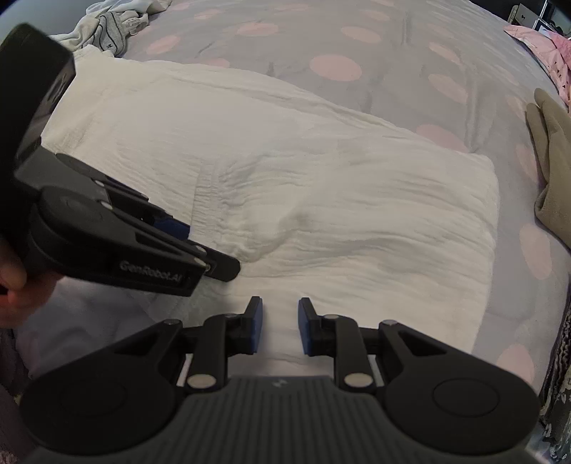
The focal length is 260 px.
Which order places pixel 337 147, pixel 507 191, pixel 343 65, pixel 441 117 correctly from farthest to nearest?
pixel 343 65 > pixel 441 117 > pixel 507 191 > pixel 337 147

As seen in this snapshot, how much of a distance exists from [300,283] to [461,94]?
39.4 centimetres

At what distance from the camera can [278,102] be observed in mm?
284

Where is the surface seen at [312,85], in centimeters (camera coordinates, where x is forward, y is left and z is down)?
(29.6, -4.0, -19.6)

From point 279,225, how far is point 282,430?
14.3 centimetres

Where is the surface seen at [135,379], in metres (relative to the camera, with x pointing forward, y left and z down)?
(0.052, 0.036, 0.035)

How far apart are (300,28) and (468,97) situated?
31.1cm

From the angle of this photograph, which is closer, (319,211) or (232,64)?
(319,211)

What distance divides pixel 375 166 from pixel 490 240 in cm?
10.2

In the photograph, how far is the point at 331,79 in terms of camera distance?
11.87 inches

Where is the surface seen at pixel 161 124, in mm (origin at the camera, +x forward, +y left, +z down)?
(281, 147, -140)

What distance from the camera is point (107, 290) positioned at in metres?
0.213

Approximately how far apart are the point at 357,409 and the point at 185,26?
635 mm

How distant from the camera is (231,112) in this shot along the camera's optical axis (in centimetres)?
28.0

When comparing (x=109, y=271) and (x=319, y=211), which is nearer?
(x=109, y=271)

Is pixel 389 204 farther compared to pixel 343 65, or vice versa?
pixel 343 65

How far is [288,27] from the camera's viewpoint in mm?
367

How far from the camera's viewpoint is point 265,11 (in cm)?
40.4

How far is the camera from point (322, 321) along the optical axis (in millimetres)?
100

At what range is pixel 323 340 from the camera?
0.089m

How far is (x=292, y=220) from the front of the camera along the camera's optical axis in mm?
177

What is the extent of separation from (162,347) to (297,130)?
0.252 meters

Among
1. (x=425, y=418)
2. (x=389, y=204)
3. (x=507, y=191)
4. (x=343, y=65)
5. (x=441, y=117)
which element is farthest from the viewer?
(x=343, y=65)
